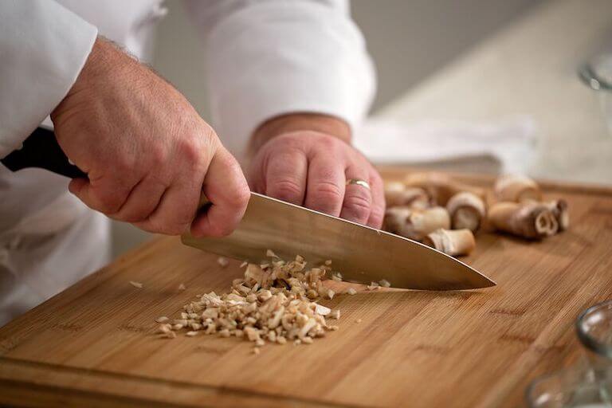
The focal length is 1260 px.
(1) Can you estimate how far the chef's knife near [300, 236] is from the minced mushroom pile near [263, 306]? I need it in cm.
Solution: 6.4 centimeters
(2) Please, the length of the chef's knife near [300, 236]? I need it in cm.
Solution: 31.1 centimeters
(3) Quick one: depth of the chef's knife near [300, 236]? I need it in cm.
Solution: 77.9 centimeters
